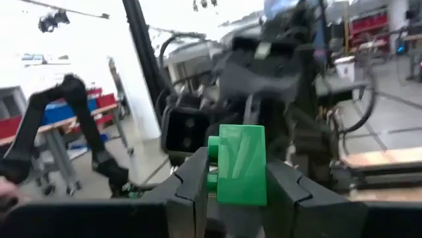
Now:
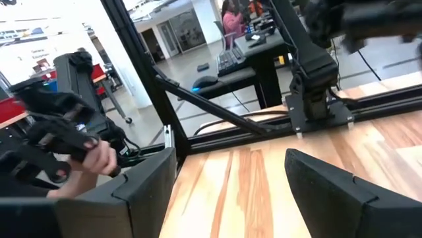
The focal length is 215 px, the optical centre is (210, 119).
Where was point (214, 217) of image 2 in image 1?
out of view
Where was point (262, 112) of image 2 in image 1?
hidden
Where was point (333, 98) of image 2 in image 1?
[337, 163]
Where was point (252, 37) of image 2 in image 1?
hidden
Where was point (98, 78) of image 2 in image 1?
[109, 106]
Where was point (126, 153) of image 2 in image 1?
[127, 189]
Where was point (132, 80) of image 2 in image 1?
[141, 111]
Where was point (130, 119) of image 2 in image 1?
[132, 149]
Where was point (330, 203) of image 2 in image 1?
on the gripper
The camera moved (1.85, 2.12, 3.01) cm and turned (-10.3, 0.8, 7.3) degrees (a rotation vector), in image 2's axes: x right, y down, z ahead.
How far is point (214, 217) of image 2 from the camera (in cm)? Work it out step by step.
In image 1: out of view, so can't triangulate
Depth ≈ 39.1 cm
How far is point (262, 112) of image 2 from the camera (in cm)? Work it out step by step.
In image 1: hidden, so can't triangulate
Depth ≈ 67.7 cm
